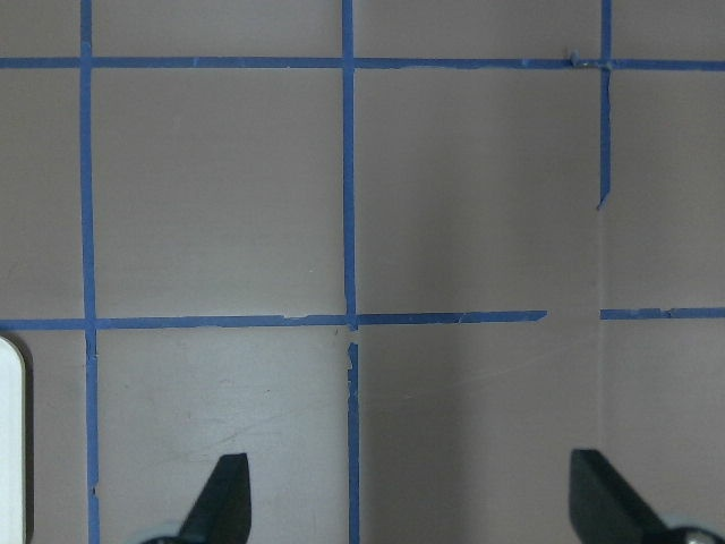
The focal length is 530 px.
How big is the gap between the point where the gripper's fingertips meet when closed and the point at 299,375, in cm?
34.2

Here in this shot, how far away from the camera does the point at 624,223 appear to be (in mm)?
503

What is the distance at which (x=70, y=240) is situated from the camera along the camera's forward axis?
0.482 m

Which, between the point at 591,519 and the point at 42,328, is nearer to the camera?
the point at 591,519

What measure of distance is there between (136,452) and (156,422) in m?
0.034

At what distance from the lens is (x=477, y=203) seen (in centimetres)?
49.7

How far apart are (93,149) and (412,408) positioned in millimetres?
381

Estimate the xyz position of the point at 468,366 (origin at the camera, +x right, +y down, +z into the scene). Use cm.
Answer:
(9.7, 8.8, 49.8)

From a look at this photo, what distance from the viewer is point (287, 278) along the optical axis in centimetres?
49.0

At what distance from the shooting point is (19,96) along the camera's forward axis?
0.478 metres

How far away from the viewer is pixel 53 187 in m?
0.481

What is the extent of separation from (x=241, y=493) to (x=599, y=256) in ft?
1.482

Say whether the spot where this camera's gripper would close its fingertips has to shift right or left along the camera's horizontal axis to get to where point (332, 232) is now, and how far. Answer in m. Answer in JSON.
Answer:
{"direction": "left", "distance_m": 0.044}

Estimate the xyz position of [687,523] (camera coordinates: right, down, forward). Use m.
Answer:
(0.313, 0.243, 0.510)

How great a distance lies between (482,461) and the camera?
50.0 cm

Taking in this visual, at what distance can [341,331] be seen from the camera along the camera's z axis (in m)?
0.493

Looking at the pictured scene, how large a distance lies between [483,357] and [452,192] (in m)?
0.159

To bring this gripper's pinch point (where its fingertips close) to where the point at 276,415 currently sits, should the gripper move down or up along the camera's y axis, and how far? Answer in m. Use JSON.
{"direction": "down", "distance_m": 0.075}

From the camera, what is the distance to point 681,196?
0.505 metres

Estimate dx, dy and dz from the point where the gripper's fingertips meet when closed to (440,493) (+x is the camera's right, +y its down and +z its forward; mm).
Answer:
(58, 151, 338)

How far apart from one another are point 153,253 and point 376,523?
0.328 m

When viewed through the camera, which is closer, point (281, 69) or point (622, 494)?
point (622, 494)

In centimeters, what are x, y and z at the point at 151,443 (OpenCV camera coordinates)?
(-19.9, 15.7, 48.7)

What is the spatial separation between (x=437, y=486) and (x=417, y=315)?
16.4cm
